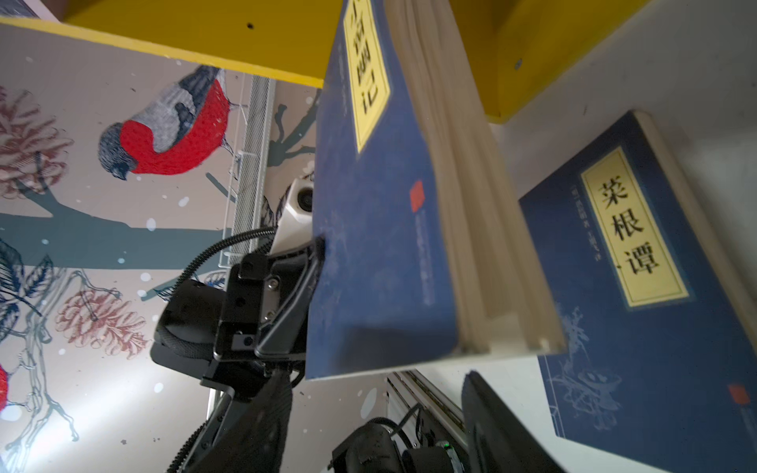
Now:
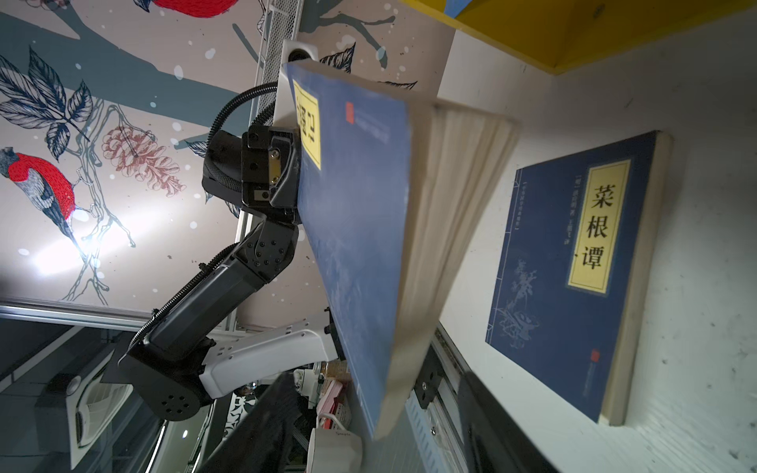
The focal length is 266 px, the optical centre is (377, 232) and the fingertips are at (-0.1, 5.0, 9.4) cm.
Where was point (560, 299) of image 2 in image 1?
[631, 329]
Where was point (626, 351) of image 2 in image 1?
out of view
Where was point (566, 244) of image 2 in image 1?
[599, 259]
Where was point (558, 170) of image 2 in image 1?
[546, 193]
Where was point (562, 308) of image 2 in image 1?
[640, 342]
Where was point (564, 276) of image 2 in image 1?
[619, 298]
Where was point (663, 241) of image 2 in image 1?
[714, 208]
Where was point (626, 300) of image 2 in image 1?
[726, 291]
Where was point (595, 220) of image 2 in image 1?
[619, 219]
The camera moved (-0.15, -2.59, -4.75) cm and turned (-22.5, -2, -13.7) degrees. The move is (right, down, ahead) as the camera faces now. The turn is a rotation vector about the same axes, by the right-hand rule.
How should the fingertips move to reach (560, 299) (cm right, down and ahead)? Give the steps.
In image 1: (631, 329)
Lens distortion: small
Corrected for the turn = (631, 329) rotated by (22.5, 2, 13.7) degrees = (606, 276)
Parallax in x = 606 - 560 = 46 px
Pixels from centre = 606 - 377 = 229 px
Depth = (focal length * move right - pixels from centre * move ahead) / parallax = (266 * (-0.15) - 229 * (-4.75)) / 46 = (-39.9 - (-1087.75)) / 46 = 1047.85 / 46 = 22.8 cm
Right of the camera ~ 15.7 cm
Down from the camera ~ 5.4 cm
From the fingertips = (right, down, depth) - fingertips = (15.7, 5.4, 22.8) - (-0.1, 5.0, 9.4) = (15.8, 0.4, 13.4) cm
Between the fingers? no
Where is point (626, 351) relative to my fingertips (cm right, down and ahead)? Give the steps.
In image 1: out of view, so can't triangulate
Depth ~ 17.1 cm
Right of the camera ~ 16.1 cm
Down from the camera ~ 7.2 cm
From the fingertips = (right, down, depth) - fingertips = (16.1, 7.2, 17.1) - (-0.1, 5.0, 9.4) = (16.2, 2.2, 7.7) cm
Between the fingers? no
